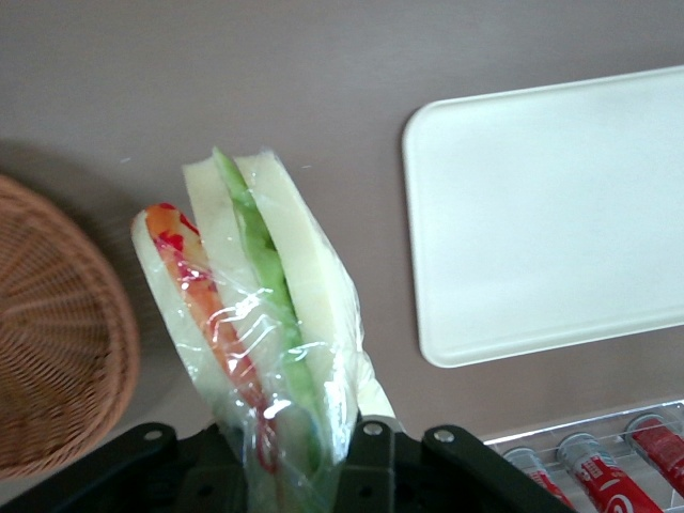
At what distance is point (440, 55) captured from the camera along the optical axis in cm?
34.3

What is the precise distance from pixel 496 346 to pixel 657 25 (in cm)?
32.4

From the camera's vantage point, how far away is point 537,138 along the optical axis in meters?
0.374

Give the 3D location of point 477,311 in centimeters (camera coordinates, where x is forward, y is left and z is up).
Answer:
(42.7, -13.6, -5.1)

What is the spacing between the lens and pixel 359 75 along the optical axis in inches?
13.46

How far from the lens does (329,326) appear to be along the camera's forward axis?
108mm

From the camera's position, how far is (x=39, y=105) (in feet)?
1.061

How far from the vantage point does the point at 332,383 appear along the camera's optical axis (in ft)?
0.341

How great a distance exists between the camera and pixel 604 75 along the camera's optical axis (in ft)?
1.191

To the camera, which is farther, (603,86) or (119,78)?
(603,86)

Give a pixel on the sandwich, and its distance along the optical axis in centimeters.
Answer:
(257, 321), 10.7 centimeters

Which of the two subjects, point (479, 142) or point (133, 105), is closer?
point (133, 105)

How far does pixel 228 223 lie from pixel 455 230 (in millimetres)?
313

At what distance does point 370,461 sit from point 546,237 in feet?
1.224

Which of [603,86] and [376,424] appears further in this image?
[603,86]

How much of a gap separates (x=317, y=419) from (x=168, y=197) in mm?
309

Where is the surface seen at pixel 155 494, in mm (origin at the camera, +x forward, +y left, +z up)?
(103, 47, -58)

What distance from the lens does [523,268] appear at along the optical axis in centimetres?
41.8
